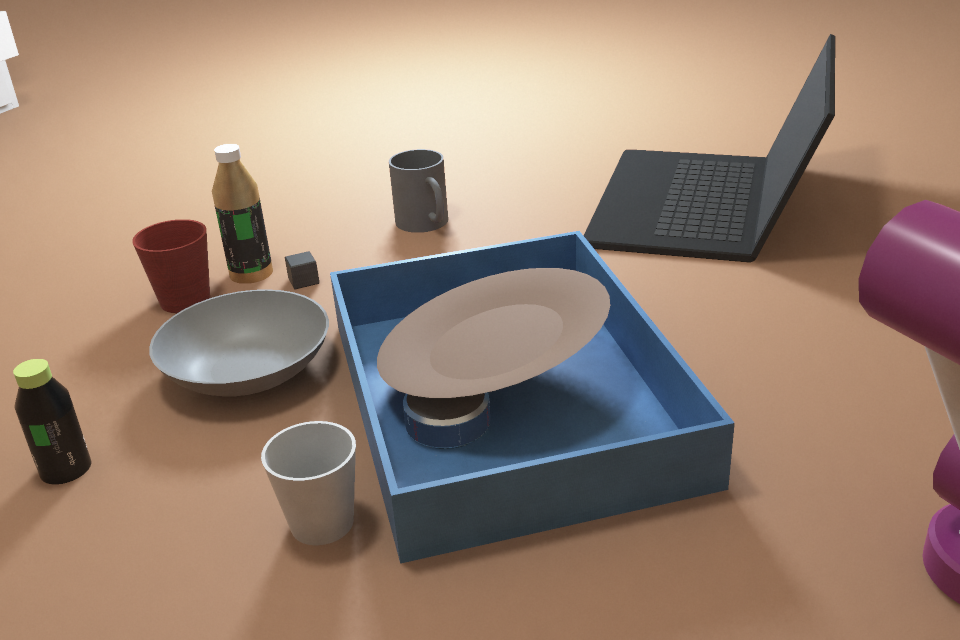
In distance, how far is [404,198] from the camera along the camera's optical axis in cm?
135.6

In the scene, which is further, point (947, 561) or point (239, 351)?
point (239, 351)

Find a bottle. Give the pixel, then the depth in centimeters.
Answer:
(240, 218), 123.1 centimeters

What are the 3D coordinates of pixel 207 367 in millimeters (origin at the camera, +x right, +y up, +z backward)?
(-303, -53, -1104)

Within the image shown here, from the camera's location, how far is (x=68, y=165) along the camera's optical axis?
1.676 meters

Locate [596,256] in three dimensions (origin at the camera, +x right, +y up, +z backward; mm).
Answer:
(132, 72, -1128)

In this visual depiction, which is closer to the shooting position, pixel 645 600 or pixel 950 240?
pixel 950 240

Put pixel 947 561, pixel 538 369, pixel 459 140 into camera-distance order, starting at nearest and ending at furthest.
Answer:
pixel 947 561, pixel 538 369, pixel 459 140

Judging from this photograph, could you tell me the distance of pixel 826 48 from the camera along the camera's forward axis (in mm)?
1363

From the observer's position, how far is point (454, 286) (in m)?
1.173

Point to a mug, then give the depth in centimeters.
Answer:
(418, 190), 134.6 centimeters

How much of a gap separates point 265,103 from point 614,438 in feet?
3.965

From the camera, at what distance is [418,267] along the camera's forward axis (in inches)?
45.22

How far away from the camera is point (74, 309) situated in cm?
124.4

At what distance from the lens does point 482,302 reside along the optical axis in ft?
3.608

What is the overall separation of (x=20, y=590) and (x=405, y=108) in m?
1.199

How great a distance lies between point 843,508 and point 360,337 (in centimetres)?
55.3

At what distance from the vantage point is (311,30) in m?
2.348

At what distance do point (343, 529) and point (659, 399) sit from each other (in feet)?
1.137
